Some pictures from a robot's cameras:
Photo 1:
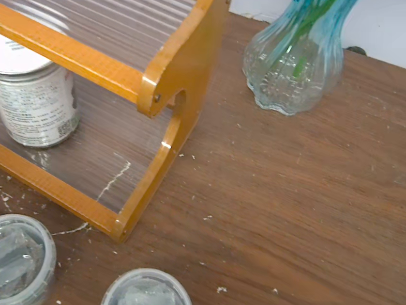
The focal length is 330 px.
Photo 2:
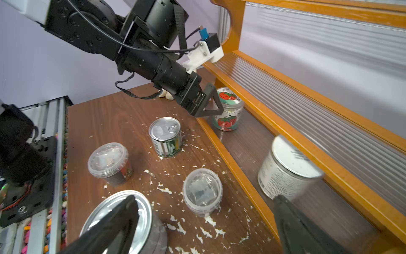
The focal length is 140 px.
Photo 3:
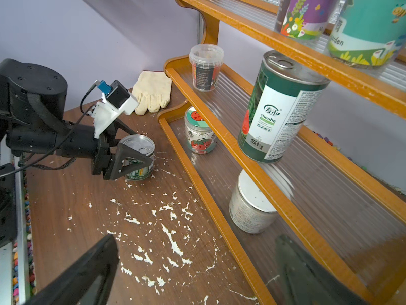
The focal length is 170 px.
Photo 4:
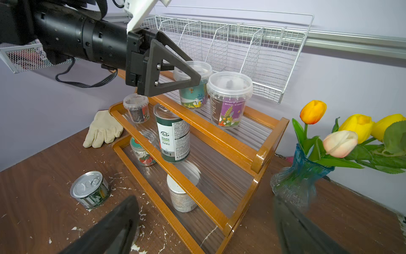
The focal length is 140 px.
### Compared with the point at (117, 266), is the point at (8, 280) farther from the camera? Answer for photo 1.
No.

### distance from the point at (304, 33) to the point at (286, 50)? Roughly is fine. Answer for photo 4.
0.07 m.

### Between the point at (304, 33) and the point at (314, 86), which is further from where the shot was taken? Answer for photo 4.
The point at (314, 86).

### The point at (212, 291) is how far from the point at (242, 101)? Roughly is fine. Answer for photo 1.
0.24 m.

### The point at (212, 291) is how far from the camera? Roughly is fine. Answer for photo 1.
0.31 m.

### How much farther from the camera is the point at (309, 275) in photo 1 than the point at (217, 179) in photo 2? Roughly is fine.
0.09 m.

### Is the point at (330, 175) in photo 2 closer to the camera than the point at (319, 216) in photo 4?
Yes.

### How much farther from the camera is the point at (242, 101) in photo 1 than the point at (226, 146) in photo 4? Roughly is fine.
0.26 m.

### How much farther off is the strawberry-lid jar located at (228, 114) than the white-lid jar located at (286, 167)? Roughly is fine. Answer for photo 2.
0.15 m.

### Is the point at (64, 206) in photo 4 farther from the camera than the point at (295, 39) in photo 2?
No.

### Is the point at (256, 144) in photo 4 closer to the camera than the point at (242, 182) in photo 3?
Yes.

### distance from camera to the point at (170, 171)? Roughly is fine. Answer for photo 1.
0.37 m.

